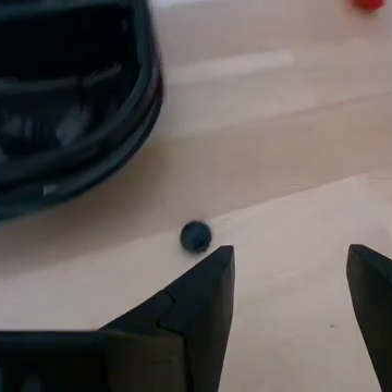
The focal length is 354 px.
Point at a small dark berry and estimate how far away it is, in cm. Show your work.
Location: (195, 235)
Edges: (196, 220), (196, 254)
Size in the image = 254 - 220 = 34 px
True size ≈ 1.6 cm
Distance = focal length · true size / size in the image = 354 · 1.6 / 34 = 16.7 cm
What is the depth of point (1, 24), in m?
0.151
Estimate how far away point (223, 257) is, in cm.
9.5
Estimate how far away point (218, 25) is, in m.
0.226
